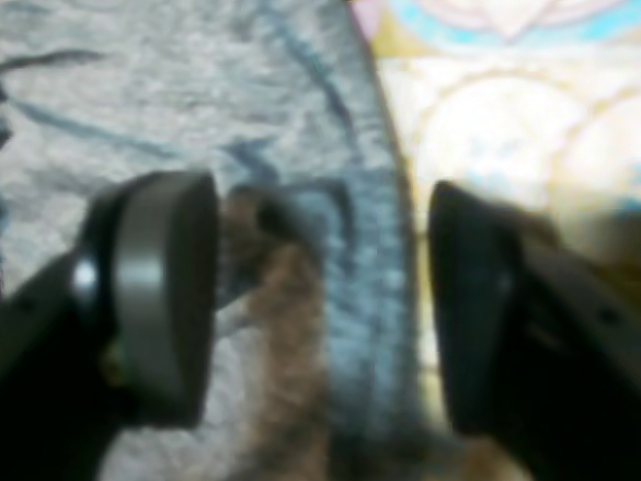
The distance between the camera and pixel (41, 318) comes out to 7.7 cm.
The distance between the camera and pixel (301, 331) comes out to 12.5 cm.
The distance between the camera and pixel (122, 84) comes out to 16.5 cm.
The distance between the camera and pixel (504, 255) comes out to 8.5 cm.
The distance between the camera and pixel (539, 29) comes out to 10.6 cm.
